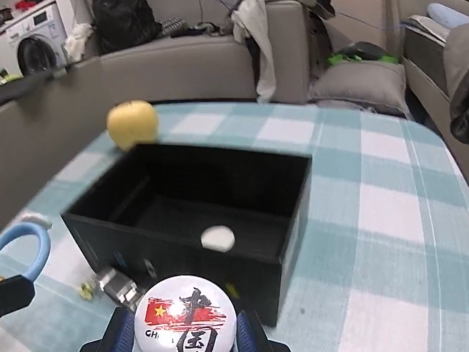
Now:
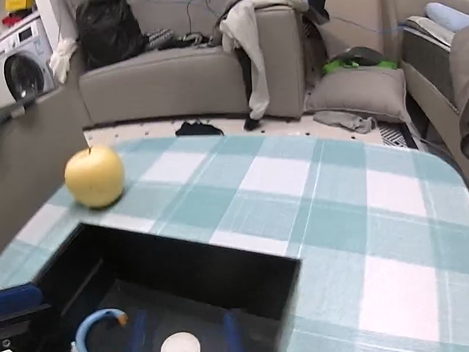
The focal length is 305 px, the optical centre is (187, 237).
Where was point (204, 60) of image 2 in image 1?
[216, 47]
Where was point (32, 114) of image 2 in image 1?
[71, 76]
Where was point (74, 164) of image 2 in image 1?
[116, 112]
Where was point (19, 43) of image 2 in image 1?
[34, 27]
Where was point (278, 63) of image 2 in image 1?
[285, 53]
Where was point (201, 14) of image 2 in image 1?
[212, 6]
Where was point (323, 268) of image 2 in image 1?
[327, 189]
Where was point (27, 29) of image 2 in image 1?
[42, 14]
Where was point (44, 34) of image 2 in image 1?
[59, 19]
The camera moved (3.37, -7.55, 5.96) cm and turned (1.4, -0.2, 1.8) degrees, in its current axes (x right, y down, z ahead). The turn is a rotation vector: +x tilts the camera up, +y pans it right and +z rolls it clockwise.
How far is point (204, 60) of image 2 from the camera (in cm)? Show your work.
Match in image 1: (216, 47)
Lens distortion: too large to triangulate
Depth ~ 113.0 cm
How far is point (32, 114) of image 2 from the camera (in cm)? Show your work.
Match in image 1: (71, 76)
Lens distortion: too large to triangulate
Depth ~ 42.1 cm
